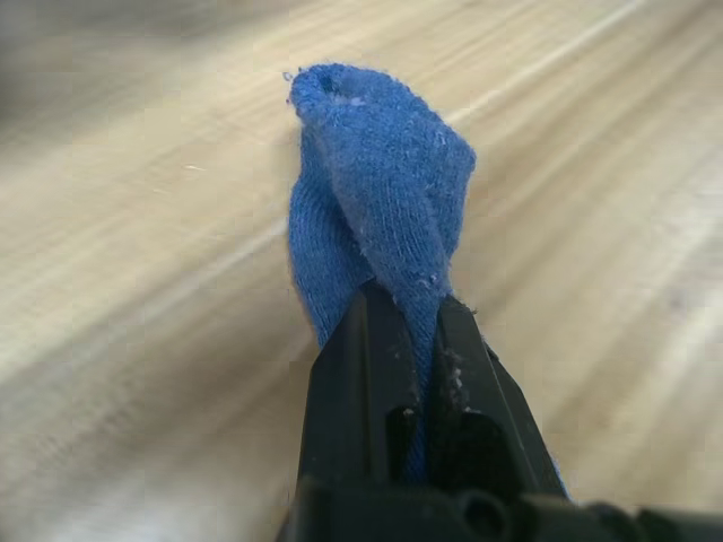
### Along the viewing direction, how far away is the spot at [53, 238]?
~11.6 cm

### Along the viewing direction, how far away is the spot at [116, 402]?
~10.0 cm

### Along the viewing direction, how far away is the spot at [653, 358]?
~12.5 cm

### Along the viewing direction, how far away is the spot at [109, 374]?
~10.2 cm

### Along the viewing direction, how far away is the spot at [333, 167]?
~9.3 cm

